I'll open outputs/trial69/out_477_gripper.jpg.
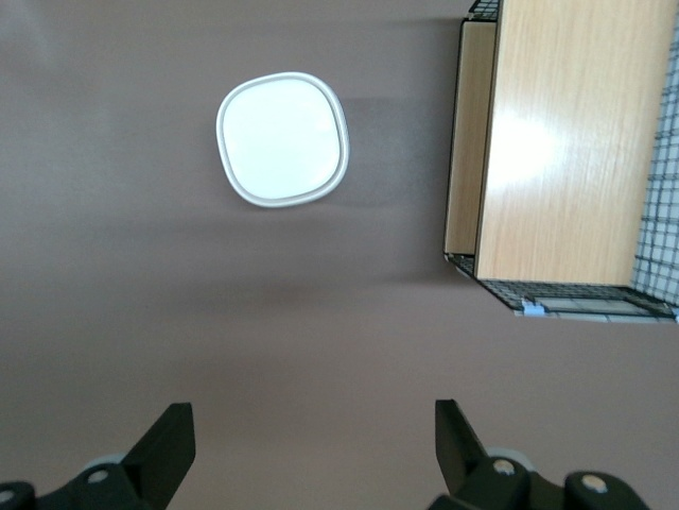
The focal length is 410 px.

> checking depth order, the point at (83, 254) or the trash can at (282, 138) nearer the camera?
The trash can at (282, 138) is the nearer one.
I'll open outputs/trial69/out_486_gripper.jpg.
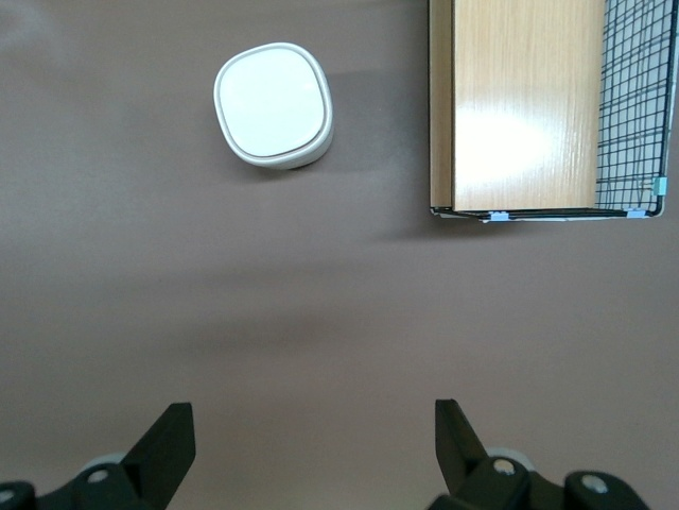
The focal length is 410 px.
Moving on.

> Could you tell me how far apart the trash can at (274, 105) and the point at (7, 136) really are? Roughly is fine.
Approximately 18 inches.
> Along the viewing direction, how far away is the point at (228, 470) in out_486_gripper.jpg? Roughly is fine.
The camera is 26 inches from the point at (228, 470) in out_486_gripper.jpg.
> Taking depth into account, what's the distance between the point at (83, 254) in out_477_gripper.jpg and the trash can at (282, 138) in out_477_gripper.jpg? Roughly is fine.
roughly 15 inches
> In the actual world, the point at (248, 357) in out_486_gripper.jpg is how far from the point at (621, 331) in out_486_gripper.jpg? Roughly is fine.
My estimate is 23 inches.
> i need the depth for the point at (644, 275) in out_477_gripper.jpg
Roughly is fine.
Somewhere near 15 inches.
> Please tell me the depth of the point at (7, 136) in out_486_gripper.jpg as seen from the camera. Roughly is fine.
Around 24 inches.
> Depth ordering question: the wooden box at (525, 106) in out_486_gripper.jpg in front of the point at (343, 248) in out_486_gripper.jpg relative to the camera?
Yes
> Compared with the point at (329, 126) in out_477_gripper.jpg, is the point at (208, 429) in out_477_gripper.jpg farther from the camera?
Yes
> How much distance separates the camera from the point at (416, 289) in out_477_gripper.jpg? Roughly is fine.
Roughly 23 inches from the viewpoint.
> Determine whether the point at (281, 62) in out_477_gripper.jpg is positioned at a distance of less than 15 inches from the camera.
No
